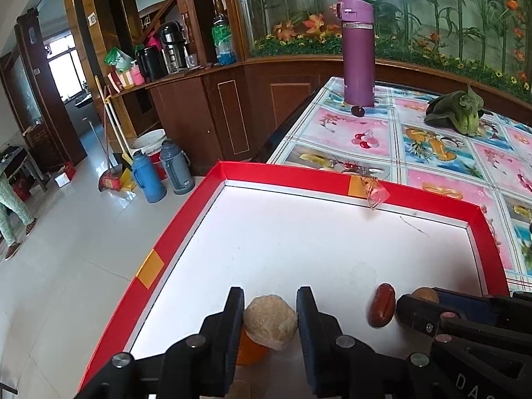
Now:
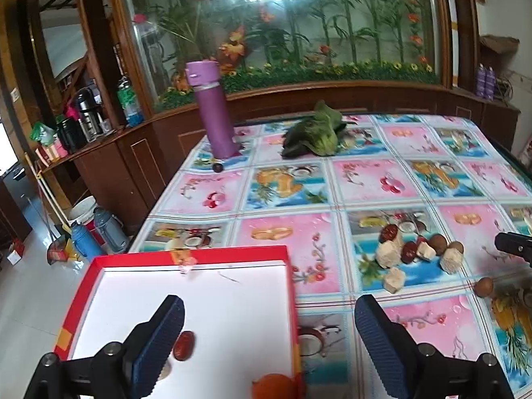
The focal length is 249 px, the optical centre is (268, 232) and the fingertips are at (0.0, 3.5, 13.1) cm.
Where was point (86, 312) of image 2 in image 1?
[192, 233]
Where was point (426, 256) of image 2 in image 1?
out of view
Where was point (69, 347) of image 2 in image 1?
[156, 284]
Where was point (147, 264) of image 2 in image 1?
[302, 185]
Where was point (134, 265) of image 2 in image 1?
[280, 183]
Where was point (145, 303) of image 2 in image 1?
[299, 234]
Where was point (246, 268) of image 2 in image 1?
[431, 221]
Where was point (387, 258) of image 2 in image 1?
out of view
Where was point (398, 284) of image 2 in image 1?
out of view
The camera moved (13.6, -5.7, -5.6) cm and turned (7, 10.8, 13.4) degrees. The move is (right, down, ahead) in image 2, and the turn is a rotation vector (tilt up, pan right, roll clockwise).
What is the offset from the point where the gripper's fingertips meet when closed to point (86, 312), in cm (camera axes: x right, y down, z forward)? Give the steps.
In image 1: (192, 233)
Lens distortion: too large to triangulate
Depth ≈ 24.4 cm
Right of the camera ≈ -23.4 cm
Down from the camera ≈ 10.3 cm
From the fingertips = (right, down, depth) - fingertips = (-23.4, 10.3, 24.4) - (0.0, 3.5, 13.1) = (-23.4, 6.8, 11.3) cm
If I closed now, would that point be between the fingertips? no
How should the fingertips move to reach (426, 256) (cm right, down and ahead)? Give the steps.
In image 1: out of view, so can't triangulate
Depth ≈ 23.4 cm
Right of the camera ≈ 17.5 cm
Down from the camera ≈ 2.6 cm
From the fingertips = (right, down, depth) - fingertips = (17.5, 2.6, 23.4) - (0.0, 3.5, 13.1) = (17.5, -0.9, 10.3) cm
If I closed now, would that point be between the fingertips? no
